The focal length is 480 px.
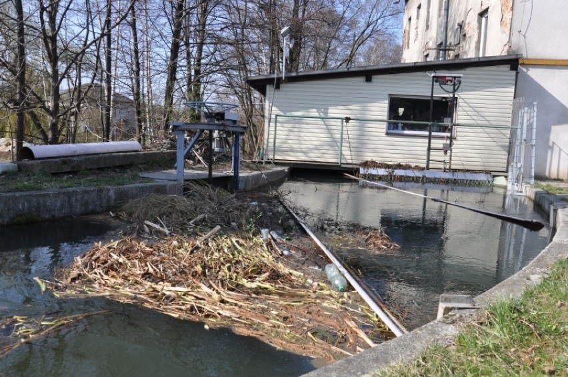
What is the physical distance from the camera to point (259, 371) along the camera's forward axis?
281 centimetres

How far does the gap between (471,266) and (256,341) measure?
3034 mm

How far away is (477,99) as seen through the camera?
15562 millimetres

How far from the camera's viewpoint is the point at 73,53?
1220 centimetres

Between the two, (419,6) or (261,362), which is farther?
(419,6)

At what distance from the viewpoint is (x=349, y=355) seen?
3.02m

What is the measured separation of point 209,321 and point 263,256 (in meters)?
1.39

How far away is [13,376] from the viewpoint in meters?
2.63

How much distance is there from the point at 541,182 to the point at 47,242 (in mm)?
13282

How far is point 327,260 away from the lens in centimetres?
507

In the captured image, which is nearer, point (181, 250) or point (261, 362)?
point (261, 362)

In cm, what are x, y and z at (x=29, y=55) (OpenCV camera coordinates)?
(-688, -360, 1307)

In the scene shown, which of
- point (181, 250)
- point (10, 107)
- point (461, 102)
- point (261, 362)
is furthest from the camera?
point (461, 102)

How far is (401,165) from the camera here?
15.1m

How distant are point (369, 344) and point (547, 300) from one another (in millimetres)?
1128

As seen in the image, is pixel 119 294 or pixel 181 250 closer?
pixel 119 294

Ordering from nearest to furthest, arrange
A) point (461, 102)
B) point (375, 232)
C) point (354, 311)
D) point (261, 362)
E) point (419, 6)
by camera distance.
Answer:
point (261, 362) < point (354, 311) < point (375, 232) < point (461, 102) < point (419, 6)

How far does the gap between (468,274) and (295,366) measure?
2.73 m

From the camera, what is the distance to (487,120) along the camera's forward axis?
51.2 feet

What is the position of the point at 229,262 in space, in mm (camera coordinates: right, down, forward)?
(-511, 684, 4484)

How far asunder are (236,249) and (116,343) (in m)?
1.90

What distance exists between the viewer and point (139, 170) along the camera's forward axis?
10.2 meters

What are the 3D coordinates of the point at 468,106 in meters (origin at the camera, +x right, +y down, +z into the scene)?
(5.96, -2.64, 15.62)
